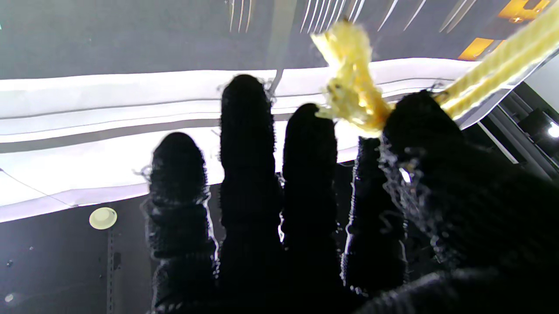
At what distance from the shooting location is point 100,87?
0.329 meters

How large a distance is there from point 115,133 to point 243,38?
0.878 feet

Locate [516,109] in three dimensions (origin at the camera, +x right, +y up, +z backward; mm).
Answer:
(2541, 551, -2492)

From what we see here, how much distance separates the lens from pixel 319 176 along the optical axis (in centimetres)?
9.9

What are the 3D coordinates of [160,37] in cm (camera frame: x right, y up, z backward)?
(-14.7, 15.5, -29.7)

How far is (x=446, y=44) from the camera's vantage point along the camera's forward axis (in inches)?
19.51

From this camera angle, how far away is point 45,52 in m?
0.274

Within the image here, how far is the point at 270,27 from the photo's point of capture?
33.4 cm

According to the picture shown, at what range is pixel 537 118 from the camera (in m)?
2.400

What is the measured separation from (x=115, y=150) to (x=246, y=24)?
0.322m

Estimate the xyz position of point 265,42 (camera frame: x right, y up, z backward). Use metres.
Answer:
(-0.018, 0.174, -0.351)

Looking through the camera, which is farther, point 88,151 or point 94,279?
point 94,279

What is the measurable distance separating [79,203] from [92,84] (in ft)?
1.088

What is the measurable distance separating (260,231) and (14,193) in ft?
1.967

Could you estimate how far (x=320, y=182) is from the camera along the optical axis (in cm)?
9.9

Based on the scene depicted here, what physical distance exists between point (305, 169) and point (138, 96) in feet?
1.157

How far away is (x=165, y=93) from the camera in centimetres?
36.8

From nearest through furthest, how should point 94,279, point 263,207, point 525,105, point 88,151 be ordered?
point 263,207
point 88,151
point 94,279
point 525,105

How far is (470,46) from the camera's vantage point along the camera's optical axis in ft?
1.717

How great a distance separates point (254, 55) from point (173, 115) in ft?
0.563

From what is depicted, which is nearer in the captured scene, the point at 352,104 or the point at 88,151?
the point at 352,104

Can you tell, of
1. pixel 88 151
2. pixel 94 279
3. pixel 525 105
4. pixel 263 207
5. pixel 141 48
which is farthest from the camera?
pixel 525 105

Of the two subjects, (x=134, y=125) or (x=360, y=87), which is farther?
(x=134, y=125)
